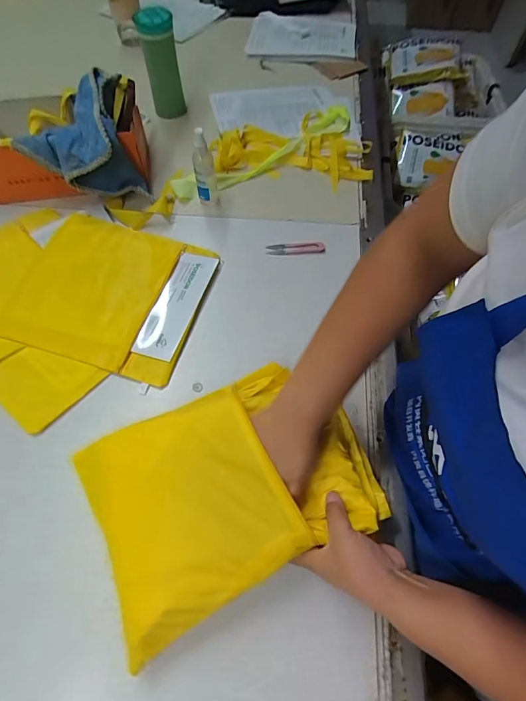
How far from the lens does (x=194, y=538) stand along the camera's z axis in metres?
0.41

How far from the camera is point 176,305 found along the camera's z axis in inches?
25.61

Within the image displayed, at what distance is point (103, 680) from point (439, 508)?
1.270ft

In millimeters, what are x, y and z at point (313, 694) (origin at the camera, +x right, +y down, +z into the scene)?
(52, 355, 414)

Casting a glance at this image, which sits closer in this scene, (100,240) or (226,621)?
(226,621)

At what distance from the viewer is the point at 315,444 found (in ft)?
1.38

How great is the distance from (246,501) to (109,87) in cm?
74.5

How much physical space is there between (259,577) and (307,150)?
81.3 cm

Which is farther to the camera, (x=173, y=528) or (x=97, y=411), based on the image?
(x=97, y=411)

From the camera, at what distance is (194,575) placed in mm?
405

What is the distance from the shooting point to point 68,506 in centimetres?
50.9

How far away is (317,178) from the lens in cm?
84.2

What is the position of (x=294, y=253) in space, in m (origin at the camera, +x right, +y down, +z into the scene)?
(0.057, -0.173, 0.718)

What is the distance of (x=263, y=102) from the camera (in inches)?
38.27

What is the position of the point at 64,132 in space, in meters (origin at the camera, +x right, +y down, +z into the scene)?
(-0.345, -0.380, 0.697)

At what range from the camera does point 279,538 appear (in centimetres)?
40.2

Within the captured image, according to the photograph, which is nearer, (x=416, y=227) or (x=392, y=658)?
(x=416, y=227)

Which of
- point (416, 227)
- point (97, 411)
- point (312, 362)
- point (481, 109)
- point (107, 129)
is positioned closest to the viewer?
point (416, 227)

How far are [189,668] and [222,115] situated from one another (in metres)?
1.01

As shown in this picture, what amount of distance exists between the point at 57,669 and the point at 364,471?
1.262 ft

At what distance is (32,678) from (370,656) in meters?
0.35

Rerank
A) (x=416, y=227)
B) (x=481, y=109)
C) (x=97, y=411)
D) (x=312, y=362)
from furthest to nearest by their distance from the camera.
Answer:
(x=481, y=109)
(x=97, y=411)
(x=312, y=362)
(x=416, y=227)

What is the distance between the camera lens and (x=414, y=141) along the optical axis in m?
1.81
